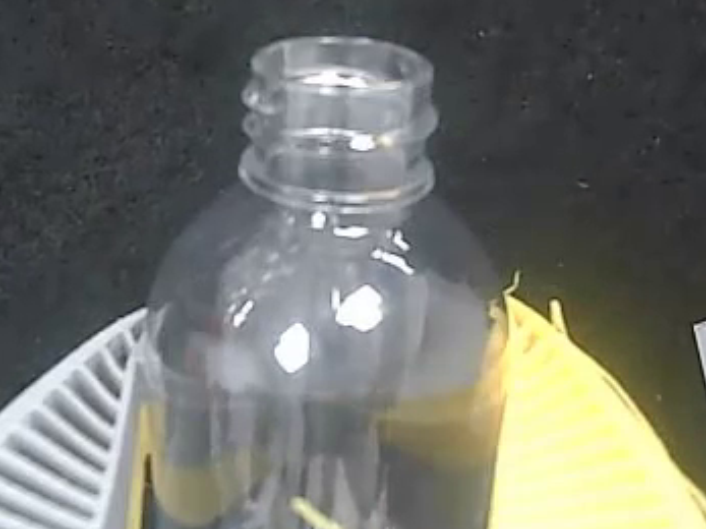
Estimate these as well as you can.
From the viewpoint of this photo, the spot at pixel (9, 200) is 0.156 m away.
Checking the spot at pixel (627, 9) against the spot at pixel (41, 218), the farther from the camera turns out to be the spot at pixel (627, 9).
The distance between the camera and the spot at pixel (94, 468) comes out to 0.098 m.
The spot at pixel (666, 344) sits 0.183 m from the camera.
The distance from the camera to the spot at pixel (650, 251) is 0.182 m.
